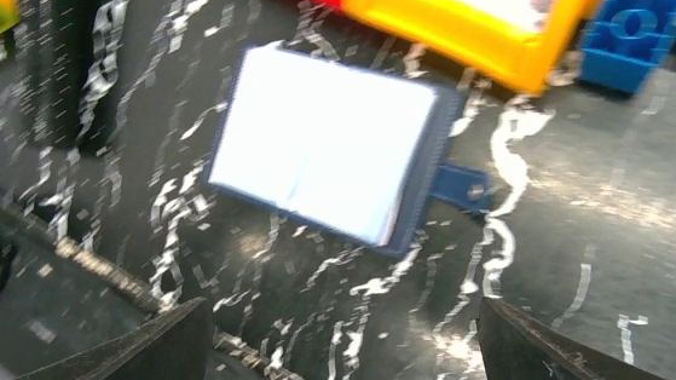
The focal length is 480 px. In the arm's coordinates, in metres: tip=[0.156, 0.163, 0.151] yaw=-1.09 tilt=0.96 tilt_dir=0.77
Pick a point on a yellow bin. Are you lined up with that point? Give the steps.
Yellow bin: pixel (519, 56)
Going straight down, the gripper lands at: (437, 290)
Error right in the picture ≈ 0.048 m
Error up in the picture ≈ 0.115 m
Picture right, in the arm's axes = (cos(yaw), sin(yaw)) = (cos(-1.09), sin(-1.09)) = (0.462, -0.887)
Picture up, in the arm's axes = (-sin(yaw), cos(yaw)) = (0.887, 0.462)
Move = error right × picture right + error up × picture up = 0.048 × (0.462, -0.887) + 0.115 × (0.887, 0.462) = (0.124, 0.011) m
Target = tip + move = (0.156, 0.163) + (0.124, 0.011) = (0.280, 0.174) m
Length of the move = √(0.124² + 0.011²) = 0.124 m
Lined up (within 0.02 m)? 0.124 ≥ 0.02, so no
